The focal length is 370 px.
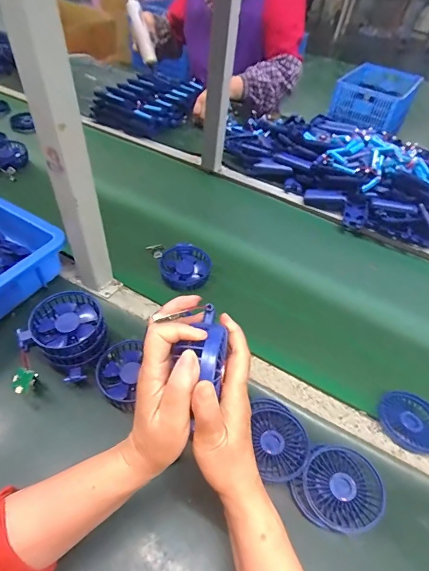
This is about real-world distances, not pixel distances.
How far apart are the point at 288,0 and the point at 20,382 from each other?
1.068 metres

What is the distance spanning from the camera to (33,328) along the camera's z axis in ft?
1.590

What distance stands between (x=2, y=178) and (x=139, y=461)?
759 millimetres

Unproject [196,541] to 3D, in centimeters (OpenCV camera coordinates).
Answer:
(-2.0, 27.9, 39.8)

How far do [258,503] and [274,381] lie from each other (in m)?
0.224

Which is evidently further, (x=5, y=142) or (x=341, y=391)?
(x=5, y=142)

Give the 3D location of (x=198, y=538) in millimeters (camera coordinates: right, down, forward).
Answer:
(-17, 277, 400)

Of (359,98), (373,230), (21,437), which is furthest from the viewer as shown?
(359,98)

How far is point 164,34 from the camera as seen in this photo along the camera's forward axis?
129.4 cm

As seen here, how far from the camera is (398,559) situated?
39.7 centimetres

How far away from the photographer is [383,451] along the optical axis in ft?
1.519

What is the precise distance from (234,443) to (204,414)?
46 millimetres

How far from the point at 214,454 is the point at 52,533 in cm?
15.4

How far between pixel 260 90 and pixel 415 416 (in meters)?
0.900

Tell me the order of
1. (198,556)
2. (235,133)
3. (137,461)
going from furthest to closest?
1. (235,133)
2. (198,556)
3. (137,461)

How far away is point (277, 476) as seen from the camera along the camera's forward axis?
427 mm

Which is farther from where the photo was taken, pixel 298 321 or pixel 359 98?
pixel 359 98

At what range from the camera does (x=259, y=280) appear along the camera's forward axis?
2.165ft

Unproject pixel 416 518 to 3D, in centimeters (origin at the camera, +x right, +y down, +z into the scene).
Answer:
(22.8, 26.4, 41.4)

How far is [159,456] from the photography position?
0.303 m

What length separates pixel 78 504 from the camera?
314 millimetres

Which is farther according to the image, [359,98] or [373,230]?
[359,98]

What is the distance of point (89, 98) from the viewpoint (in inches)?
37.64
